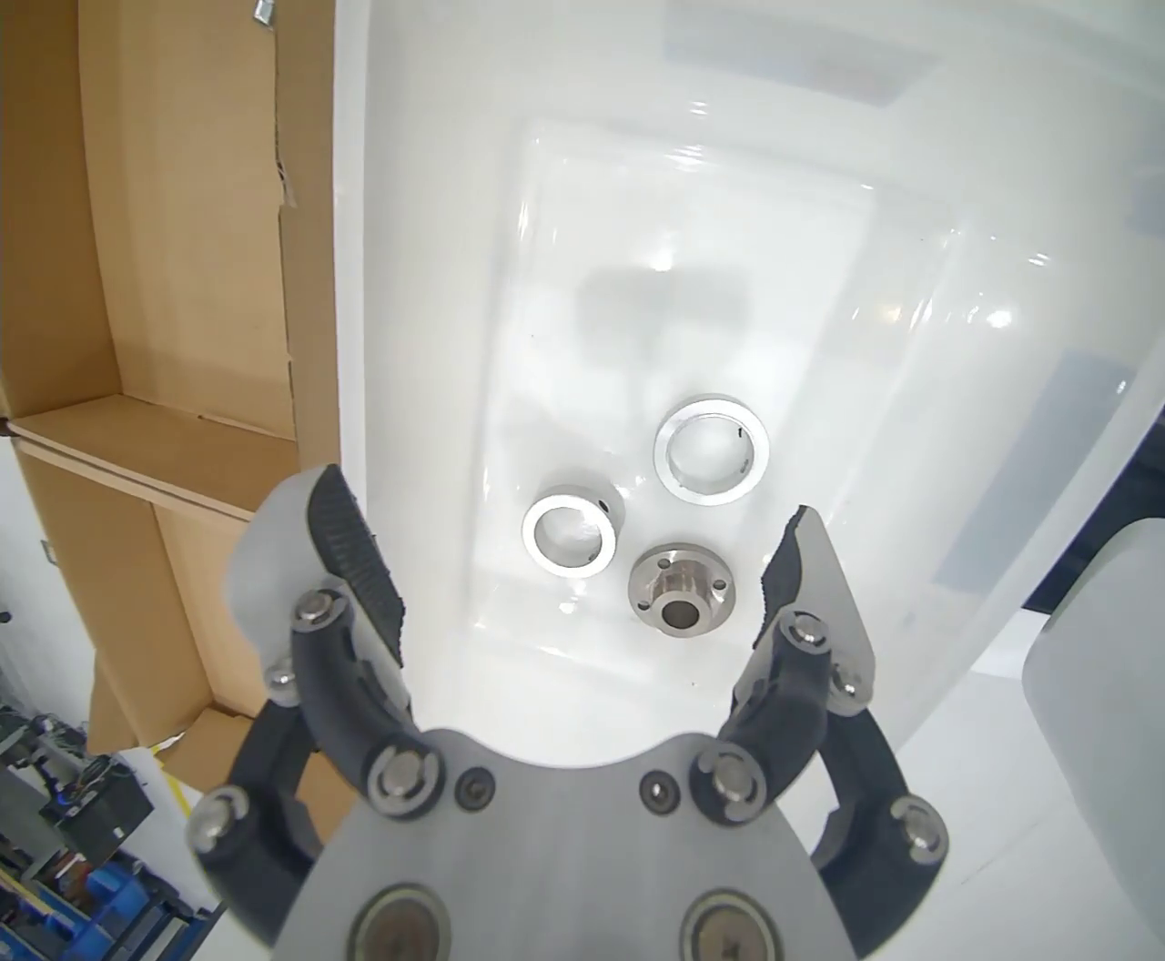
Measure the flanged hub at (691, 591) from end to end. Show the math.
True span ≈ 5.4 cm
Edge pixels: (628, 591), (734, 591)
Apparent span = 734 − 628 = 106 px
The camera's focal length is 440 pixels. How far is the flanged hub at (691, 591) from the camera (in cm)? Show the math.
Depth = focal length × true span / apparent span = 440 × 5.4 / 106 = 22.4 cm
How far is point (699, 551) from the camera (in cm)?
21.9
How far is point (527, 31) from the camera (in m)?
0.155
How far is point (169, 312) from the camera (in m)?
0.239
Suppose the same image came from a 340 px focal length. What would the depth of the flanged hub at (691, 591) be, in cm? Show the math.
Depth = focal length × true span / apparent span = 340 × 5.4 / 106 = 17.3 cm
